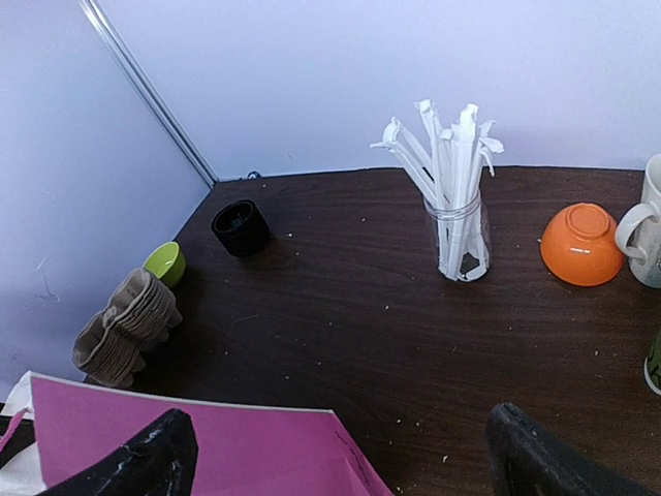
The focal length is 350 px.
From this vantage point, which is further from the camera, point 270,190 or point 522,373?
point 270,190

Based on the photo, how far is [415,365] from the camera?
378mm

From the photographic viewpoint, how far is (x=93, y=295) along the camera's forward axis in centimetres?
68.0

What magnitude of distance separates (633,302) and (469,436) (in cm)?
24.9

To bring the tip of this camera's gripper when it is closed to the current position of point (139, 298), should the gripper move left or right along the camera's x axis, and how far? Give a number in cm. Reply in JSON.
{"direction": "left", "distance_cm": 31.1}

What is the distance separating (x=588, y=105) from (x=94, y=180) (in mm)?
968

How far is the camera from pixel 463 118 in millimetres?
272

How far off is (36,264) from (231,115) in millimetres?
551

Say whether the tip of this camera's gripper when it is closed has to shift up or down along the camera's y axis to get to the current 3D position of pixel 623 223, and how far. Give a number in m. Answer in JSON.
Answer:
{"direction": "up", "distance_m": 0.075}

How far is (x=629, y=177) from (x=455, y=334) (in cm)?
38.4

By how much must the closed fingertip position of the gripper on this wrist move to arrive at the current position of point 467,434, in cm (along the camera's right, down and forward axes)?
(13.2, 13.7, 21.1)

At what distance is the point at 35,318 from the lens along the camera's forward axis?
0.555 metres

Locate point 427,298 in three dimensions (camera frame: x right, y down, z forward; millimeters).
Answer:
(117, 67, 432)

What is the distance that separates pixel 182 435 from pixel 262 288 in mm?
483

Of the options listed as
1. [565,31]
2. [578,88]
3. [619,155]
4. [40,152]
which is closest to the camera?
[565,31]

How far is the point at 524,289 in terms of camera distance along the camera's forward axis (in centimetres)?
38.1

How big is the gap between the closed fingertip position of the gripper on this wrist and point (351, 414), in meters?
0.308

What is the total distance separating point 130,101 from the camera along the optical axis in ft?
2.351

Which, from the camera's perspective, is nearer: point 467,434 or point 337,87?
point 467,434

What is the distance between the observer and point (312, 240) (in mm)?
594

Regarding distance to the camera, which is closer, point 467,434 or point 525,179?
point 467,434

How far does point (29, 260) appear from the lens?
0.545 m

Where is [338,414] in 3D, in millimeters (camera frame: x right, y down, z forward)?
(3, 196, 372)

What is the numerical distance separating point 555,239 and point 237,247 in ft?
1.640

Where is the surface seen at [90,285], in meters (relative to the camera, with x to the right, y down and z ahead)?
(-0.568, 0.094, 0.673)

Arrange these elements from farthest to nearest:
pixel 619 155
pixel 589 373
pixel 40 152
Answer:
pixel 40 152
pixel 619 155
pixel 589 373

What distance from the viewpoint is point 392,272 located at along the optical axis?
0.481 metres
